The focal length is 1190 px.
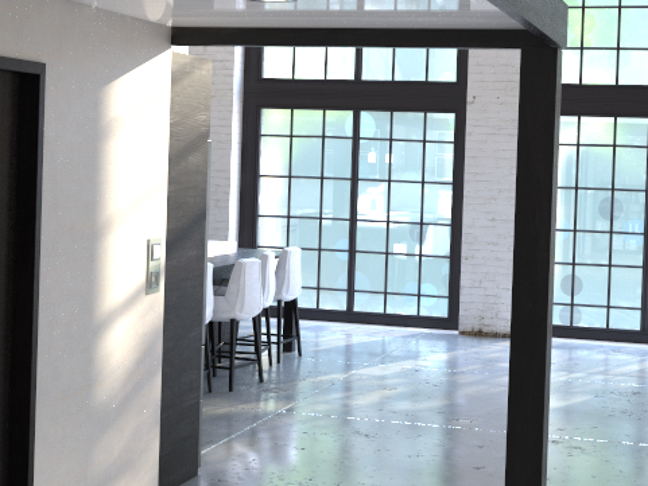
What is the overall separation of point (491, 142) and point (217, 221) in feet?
9.85

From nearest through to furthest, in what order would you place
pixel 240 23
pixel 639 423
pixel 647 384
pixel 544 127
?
pixel 544 127, pixel 240 23, pixel 639 423, pixel 647 384

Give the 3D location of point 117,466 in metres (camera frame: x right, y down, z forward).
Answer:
(-0.90, 0.98, 5.43)

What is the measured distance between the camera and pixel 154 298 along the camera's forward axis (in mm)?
5663

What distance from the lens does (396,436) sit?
7376 mm

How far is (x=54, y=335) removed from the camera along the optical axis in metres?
4.87

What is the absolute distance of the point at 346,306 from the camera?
40.9 ft

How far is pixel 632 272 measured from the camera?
11514 mm

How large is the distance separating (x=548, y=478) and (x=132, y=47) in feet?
10.4

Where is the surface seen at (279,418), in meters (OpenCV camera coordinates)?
(-0.28, 1.13, 7.85)

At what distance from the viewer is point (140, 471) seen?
564 centimetres

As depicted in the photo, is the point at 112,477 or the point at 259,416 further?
the point at 259,416

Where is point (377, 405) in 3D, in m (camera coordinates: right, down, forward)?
(0.38, 1.12, 8.28)

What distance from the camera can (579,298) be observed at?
38.4 ft

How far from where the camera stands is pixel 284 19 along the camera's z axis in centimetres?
515

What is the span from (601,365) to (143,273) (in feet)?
18.6

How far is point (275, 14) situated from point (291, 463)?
277 cm

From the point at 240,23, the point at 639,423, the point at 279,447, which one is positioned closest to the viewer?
the point at 240,23

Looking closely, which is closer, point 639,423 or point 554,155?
point 554,155

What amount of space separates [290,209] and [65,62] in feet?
25.8

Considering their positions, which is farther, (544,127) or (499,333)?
(499,333)

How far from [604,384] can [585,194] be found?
9.40 ft

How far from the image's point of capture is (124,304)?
540 cm
